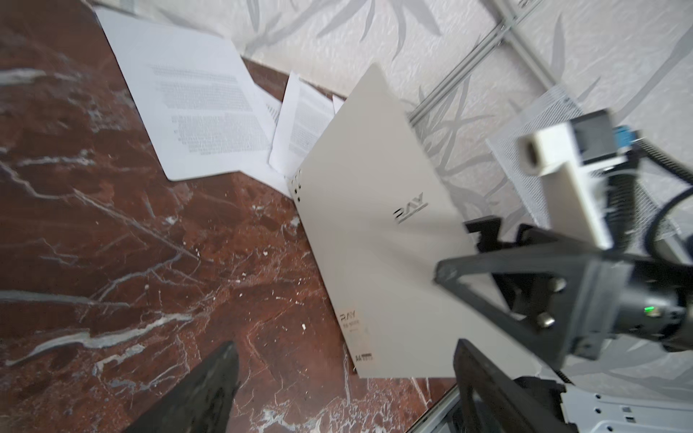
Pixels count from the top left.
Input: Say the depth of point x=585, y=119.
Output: 159 millimeters
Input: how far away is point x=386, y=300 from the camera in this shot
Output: 299 millimeters
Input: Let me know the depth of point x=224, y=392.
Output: 85 millimeters
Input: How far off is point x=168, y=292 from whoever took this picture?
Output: 273 millimeters
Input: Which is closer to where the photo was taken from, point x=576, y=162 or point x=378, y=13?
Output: point x=576, y=162
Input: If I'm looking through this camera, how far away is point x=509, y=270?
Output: 147 millimeters
